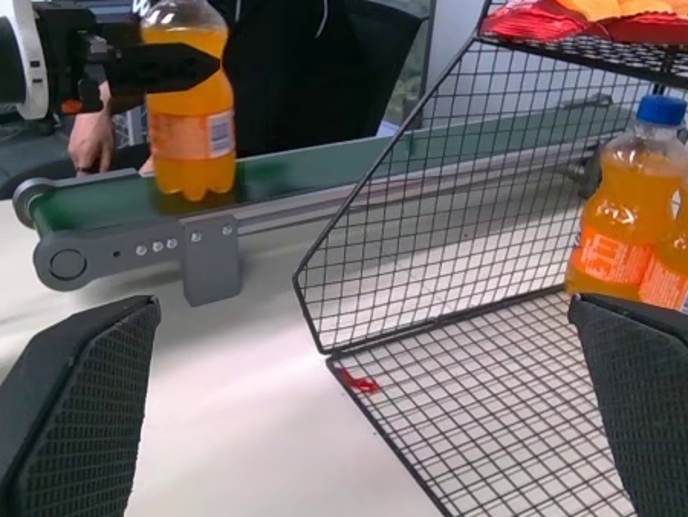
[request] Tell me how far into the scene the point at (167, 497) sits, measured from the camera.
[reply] 297 millimetres
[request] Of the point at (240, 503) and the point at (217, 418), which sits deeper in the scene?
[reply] the point at (217, 418)
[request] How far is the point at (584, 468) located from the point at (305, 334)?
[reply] 198 millimetres
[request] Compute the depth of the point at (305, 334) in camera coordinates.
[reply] 433 millimetres
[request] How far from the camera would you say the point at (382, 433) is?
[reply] 348 millimetres
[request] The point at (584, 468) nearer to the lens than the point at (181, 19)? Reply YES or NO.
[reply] YES
